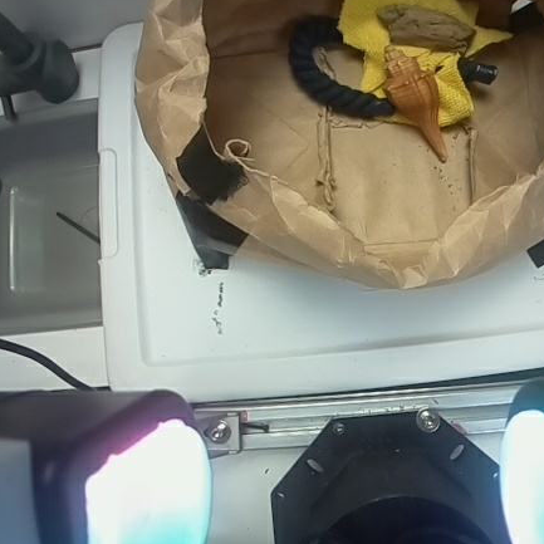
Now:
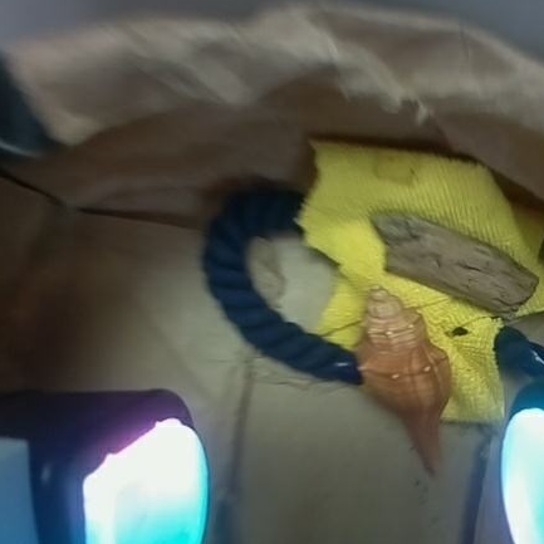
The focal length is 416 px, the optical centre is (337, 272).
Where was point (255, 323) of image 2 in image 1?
[324, 88]
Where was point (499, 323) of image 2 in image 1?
[458, 55]
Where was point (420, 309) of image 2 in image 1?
[414, 57]
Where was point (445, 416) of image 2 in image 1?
[441, 121]
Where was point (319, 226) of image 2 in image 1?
[349, 29]
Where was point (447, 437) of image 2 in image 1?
[447, 140]
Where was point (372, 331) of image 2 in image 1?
[390, 66]
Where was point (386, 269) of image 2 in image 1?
[391, 41]
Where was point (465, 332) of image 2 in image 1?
[441, 67]
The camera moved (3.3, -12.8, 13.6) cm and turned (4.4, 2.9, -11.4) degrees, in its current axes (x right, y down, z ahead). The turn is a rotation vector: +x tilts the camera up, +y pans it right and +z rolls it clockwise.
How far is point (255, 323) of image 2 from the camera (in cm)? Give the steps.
Same point in image 1: (324, 88)
Lens distortion: small
With the camera's turn undone = (324, 88) rotated by (-4.4, -2.9, 11.4) degrees = (336, 124)
Shift in y = 124 - 323 = -199 px
Pixels from centre = 124 - 272 = -148 px
Depth = (focal length * move down - pixels from centre * move ahead) / shift = (416 * (-12.8) - (-148) * 13.6) / (-199) = (-5324.8 - (-2012.8)) / (-199) = -3312 / (-199) = 16.6 cm
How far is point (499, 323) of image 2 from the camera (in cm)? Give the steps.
Same point in image 1: (458, 55)
Lens distortion: too large to triangulate
Depth ≈ 15.6 cm
